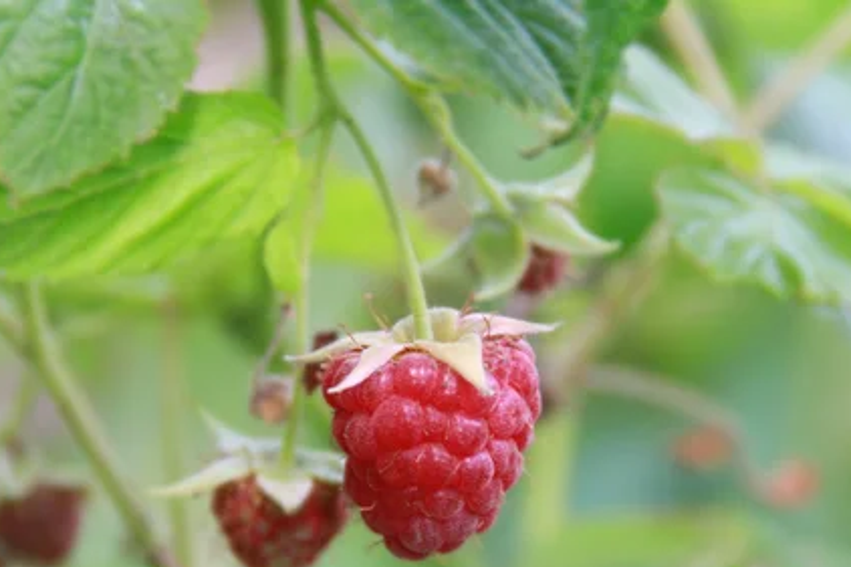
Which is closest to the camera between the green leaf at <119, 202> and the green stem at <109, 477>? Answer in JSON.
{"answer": "green leaf"}
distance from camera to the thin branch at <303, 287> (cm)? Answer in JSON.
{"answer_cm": 24.0}
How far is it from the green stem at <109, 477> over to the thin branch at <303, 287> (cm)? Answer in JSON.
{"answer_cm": 4.5}
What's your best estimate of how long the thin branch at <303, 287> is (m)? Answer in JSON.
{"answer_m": 0.035}
